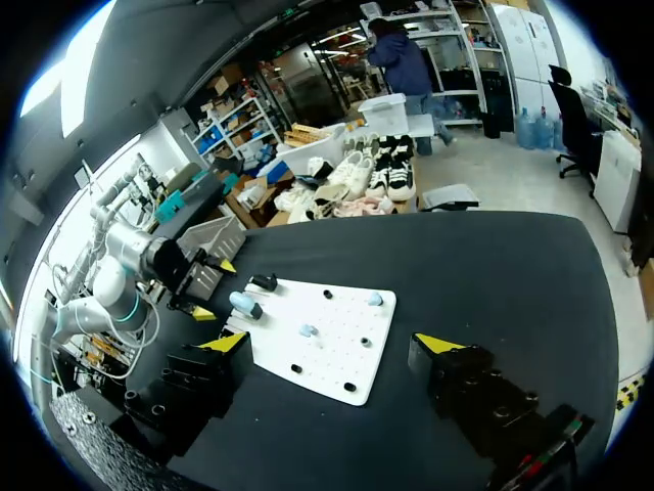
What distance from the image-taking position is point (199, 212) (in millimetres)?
1257

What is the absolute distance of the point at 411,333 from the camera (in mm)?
243

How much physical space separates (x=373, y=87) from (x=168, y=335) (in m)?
5.33

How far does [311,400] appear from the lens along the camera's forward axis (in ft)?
0.76

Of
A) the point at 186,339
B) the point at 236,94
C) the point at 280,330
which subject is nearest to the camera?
the point at 280,330

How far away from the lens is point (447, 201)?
4.421 feet

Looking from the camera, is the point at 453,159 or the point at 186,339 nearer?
the point at 186,339

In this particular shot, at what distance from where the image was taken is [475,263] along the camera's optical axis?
26.4cm

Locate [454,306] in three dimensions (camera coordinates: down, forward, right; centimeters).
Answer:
(6.4, 24.1, 15.8)

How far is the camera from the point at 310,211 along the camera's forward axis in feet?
2.87

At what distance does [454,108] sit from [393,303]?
2.98 m

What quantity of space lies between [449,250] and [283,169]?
87.46 inches

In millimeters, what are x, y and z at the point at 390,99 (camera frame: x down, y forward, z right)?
(-1025, 1095, 386)

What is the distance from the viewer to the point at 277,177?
210.3 cm

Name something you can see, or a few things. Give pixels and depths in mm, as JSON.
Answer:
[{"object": "board", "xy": [337, 358], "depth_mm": 253}]

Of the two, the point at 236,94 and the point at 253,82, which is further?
the point at 236,94

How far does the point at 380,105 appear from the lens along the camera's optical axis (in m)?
1.03

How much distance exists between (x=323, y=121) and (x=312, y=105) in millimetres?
387
